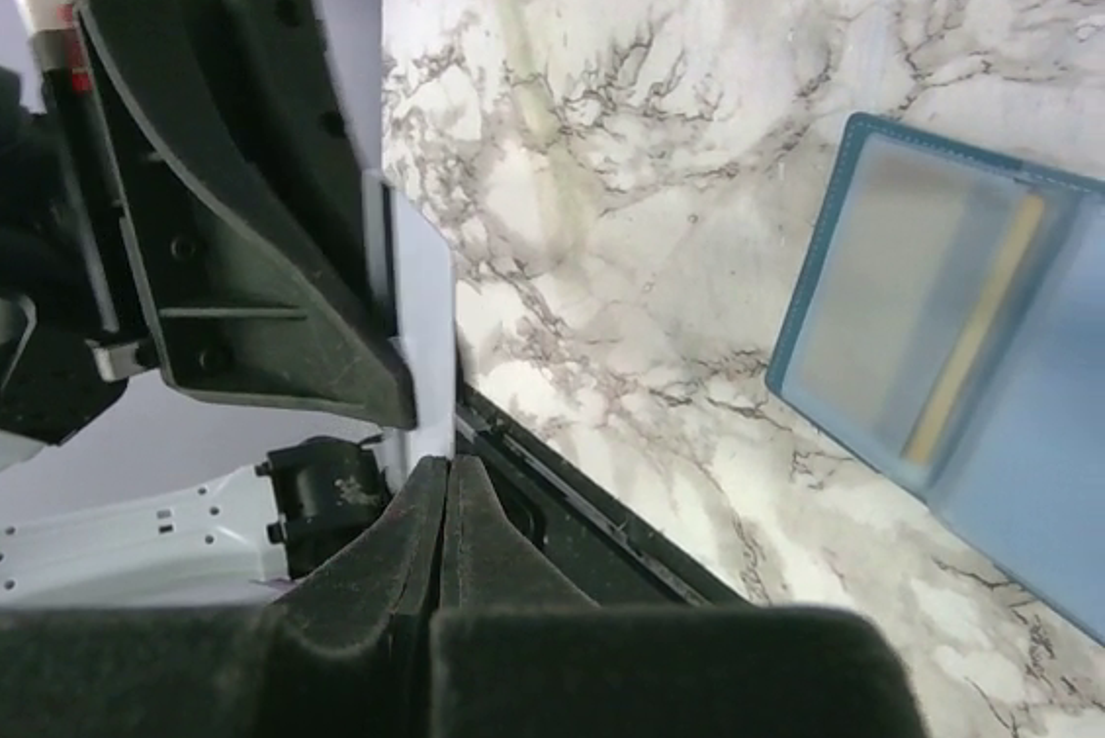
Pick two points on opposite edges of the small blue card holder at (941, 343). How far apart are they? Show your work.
Real size ≈ 10.1 cm
Edge pixels: (934, 511), (1033, 165)
Size in pixels = sqrt((1033 - 934)^2 + (511 - 165)^2) = 360 px
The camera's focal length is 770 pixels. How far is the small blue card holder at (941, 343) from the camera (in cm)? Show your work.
Depth = focal length * real size / size in pixels = 770 * 10.1 / 360 = 21.6 cm
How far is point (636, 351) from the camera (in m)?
0.38
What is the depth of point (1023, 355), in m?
0.20
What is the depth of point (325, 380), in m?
0.18
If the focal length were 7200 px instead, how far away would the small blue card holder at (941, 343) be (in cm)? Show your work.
Depth = focal length * real size / size in pixels = 7200 * 10.1 / 360 = 202.0 cm
